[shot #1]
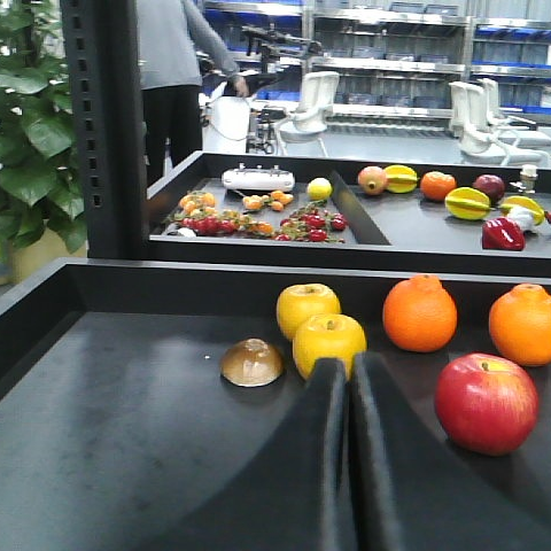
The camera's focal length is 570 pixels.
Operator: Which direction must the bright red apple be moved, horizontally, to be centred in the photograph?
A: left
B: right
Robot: A
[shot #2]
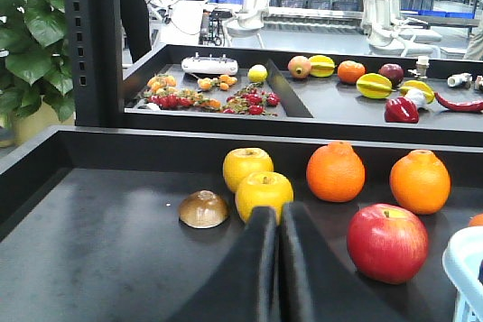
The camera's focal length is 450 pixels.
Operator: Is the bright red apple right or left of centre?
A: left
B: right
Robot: B
